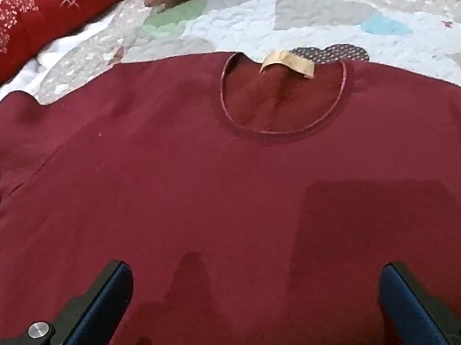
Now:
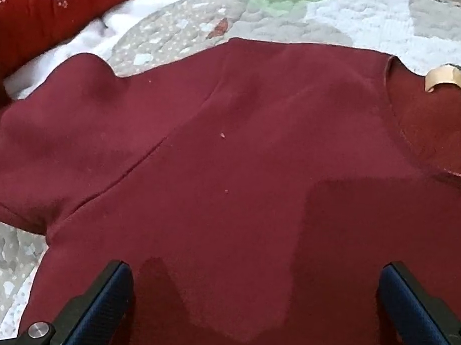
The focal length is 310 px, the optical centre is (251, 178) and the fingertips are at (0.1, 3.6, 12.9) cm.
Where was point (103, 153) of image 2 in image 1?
[27, 156]
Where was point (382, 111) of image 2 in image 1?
[213, 97]
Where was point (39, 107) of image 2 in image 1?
out of view
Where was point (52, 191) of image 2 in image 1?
out of view
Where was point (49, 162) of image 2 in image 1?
out of view
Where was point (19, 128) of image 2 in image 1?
out of view
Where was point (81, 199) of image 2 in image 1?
[13, 187]
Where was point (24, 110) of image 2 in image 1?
out of view
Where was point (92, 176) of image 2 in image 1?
[21, 172]
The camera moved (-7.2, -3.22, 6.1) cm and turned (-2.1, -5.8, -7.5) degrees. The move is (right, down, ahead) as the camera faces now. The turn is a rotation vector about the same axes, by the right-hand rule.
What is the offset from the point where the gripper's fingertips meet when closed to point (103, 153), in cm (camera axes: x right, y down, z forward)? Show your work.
Match in image 1: (27, 156)
Lens distortion: too large to triangulate
Estimated depth ≈ 15.0 cm
Right of the camera ≈ -7.8 cm
Down from the camera ≈ -1.3 cm
From the fingertips = (right, down, depth) - fingertips = (-7.8, -1.3, 15.0) - (0.1, 3.6, 12.9) = (-7.9, -4.9, 2.1) cm
Between the fingers? no
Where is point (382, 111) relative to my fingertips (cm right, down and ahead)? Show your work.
Match in image 1: (213, 97)
Lens distortion: too large to triangulate
Estimated depth ≈ 16.5 cm
Right of the camera ≈ 7.6 cm
Down from the camera ≈ -3.9 cm
From the fingertips = (right, down, depth) - fingertips = (7.6, -3.9, 16.5) - (0.1, 3.6, 12.9) = (7.5, -7.5, 3.6) cm
Between the fingers? no
